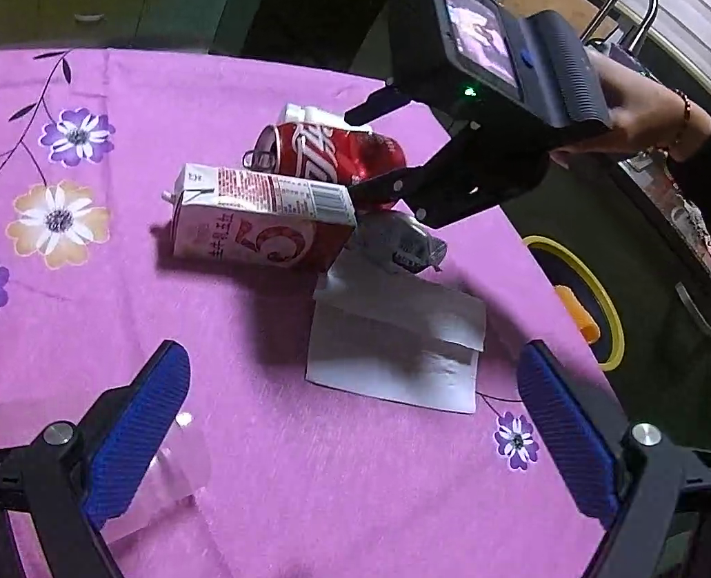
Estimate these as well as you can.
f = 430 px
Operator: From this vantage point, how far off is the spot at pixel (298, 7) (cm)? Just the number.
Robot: 124.1
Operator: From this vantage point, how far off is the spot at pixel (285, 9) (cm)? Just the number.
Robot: 129.3
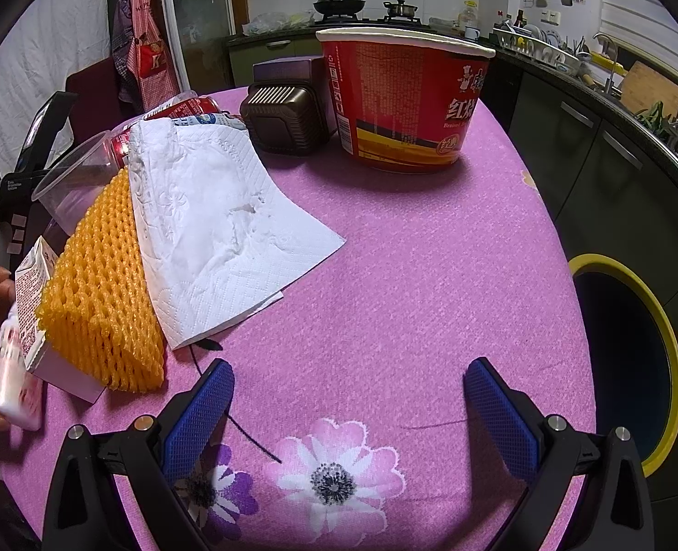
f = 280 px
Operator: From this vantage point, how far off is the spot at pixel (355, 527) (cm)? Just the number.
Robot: 7.4
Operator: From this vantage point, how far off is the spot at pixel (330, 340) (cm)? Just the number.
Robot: 12.4
